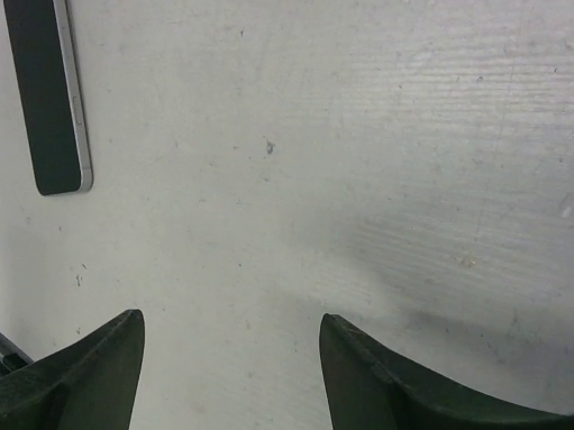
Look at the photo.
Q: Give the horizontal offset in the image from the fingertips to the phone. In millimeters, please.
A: left 128 millimeters
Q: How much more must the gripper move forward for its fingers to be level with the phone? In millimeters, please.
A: 222 millimeters
